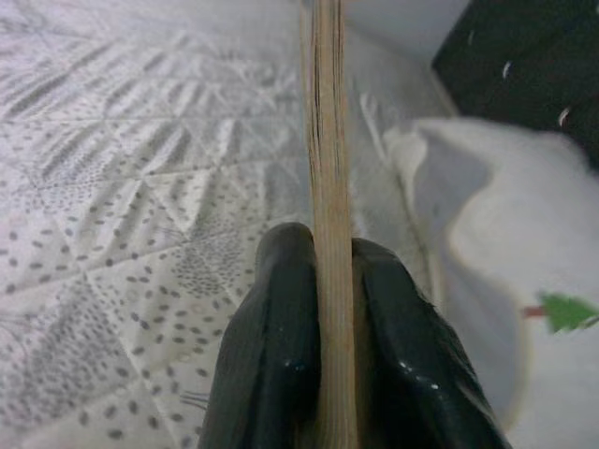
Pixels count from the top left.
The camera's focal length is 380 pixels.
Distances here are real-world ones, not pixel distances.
Question: How far off is pixel <28, 32> from pixel <108, 17>?
Answer: The straight-line distance between pixel <108, 17> and pixel <28, 32> is 151 mm.

Question: Estimate depth: pixel <28, 32>.
Answer: Measured from the camera, pixel <28, 32> is 490 mm away.

Question: How far off is pixel <441, 170> from whoever took this picture?
Answer: From the viewpoint of this photo, pixel <441, 170> is 528 mm away.

